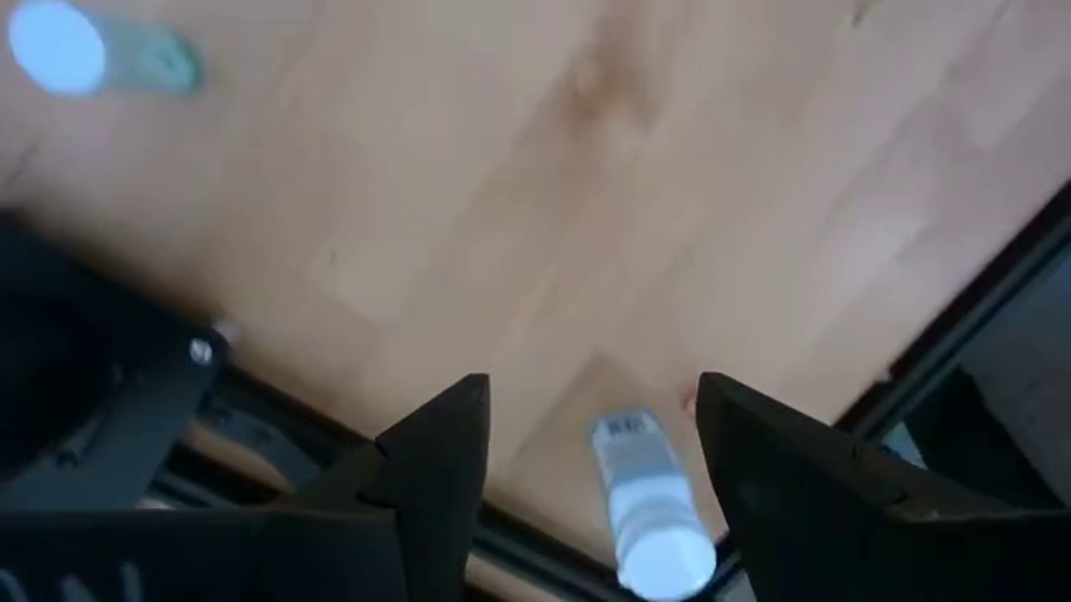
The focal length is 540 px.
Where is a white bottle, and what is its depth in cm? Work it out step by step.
Location: (645, 512)
Opposite edges: (608, 514), (694, 497)
Apparent size = sqrt((694 - 608)^2 + (514 - 497)^2) = 88 px
Actual size: about 3.8 cm
Depth = focal length * actual size / apparent size = 540 * 3.8 / 88 = 23.3 cm
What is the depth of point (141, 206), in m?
0.24
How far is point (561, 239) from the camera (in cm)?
25.8
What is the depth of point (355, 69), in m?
0.23
